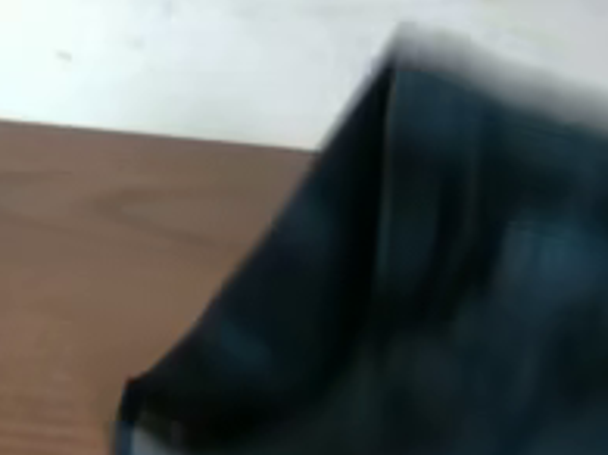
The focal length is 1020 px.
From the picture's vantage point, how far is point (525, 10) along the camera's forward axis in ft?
2.055

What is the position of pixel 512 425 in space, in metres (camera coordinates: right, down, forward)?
(0.066, 0.066, 0.352)

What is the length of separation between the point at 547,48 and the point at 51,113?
0.292 metres

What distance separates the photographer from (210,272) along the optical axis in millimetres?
484

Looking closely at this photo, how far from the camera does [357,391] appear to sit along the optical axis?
1.121 feet

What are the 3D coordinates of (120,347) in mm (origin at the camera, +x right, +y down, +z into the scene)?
(-77, 50, 415)

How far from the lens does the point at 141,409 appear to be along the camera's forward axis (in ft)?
1.169

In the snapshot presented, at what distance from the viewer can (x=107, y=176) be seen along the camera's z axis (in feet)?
1.807

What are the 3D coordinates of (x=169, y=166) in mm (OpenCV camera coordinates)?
(-77, -34, 575)

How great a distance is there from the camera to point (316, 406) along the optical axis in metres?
0.343

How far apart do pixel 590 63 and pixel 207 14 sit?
0.231 m

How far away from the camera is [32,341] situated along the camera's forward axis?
40.3 cm

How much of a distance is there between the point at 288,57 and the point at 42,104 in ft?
0.479

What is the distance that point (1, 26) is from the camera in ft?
1.834

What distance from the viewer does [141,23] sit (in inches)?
22.73
